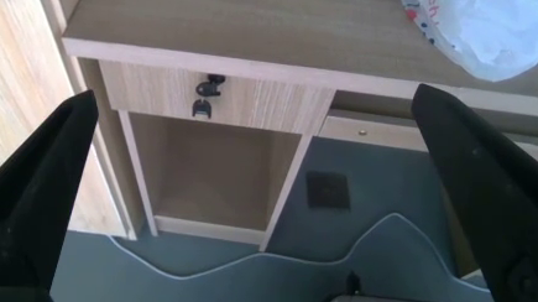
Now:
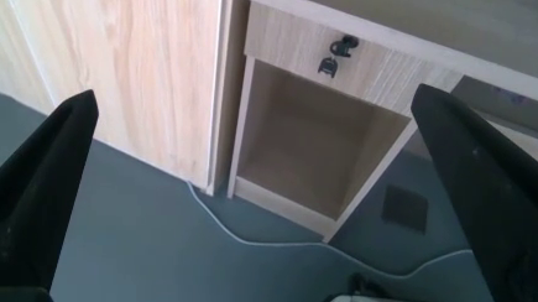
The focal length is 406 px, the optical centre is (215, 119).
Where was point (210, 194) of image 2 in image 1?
[134, 239]
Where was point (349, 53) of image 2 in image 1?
[218, 91]
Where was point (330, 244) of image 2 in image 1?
[267, 251]
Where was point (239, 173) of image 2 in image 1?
[156, 213]
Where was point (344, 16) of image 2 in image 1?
[200, 57]
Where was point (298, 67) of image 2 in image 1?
[173, 111]
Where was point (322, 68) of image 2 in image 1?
[195, 111]
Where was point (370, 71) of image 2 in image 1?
[246, 101]
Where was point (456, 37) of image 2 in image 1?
[320, 53]
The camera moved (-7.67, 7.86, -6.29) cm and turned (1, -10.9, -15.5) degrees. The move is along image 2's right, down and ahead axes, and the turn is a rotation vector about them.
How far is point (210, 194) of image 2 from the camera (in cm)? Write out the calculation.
Same point in image 1: (134, 239)
Lens distortion: small
Corrected for the turn = (134, 239) rotated by (-1, 10.9, 15.5) degrees = (182, 228)
Parallax in y = 228 - 194 = 34 px
Pixels from centre = 228 - 119 = 109 px
Depth = (focal length × move down - pixels from centre × move ahead) / parallax = (406 × 7.86 - 109 × (-6.29)) / 34 = (3191.16 - (-685.61)) / 34 = 3876.77 / 34 = 114.0 cm
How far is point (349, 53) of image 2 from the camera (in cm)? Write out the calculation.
Same point in image 1: (218, 91)
Lens distortion: small
Corrected for the turn = (218, 91) rotated by (-1, 10.9, 15.5) degrees = (302, 110)
Parallax in y = 110 - 53 = 57 px
Pixels from centre = 110 - 119 = -9 px
Depth = (focal length × move down - pixels from centre × move ahead) / parallax = (406 × 7.86 - (-9) × (-6.29)) / 57 = (3191.16 - 56.61) / 57 = 3134.55 / 57 = 55.0 cm
